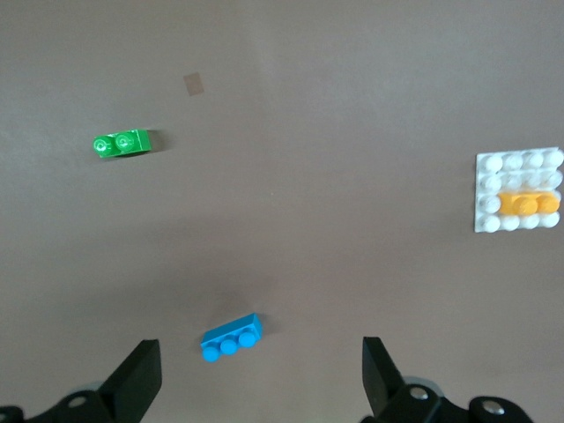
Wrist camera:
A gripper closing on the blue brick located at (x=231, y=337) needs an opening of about 5.0 centimetres.
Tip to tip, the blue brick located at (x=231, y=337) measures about 10.2 centimetres.
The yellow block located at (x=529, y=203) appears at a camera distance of 49.4 centimetres.
